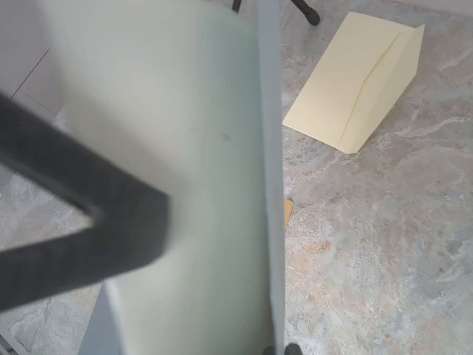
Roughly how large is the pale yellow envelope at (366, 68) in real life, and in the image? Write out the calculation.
Physical size: about 22.2 cm
Edge pixels: (322, 142), (394, 22)
Apparent size = sqrt((394 - 322)^2 + (142 - 22)^2) = 140 px
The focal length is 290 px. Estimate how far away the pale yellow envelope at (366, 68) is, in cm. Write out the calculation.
Depth = focal length * physical size / apparent size = 290 * 22.2 / 140 = 46.0 cm
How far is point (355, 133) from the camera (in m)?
0.411
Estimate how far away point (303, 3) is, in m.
0.448
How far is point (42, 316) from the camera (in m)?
0.427
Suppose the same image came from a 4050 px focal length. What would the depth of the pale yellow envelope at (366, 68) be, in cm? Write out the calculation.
Depth = focal length * physical size / apparent size = 4050 * 22.2 / 140 = 642.2 cm
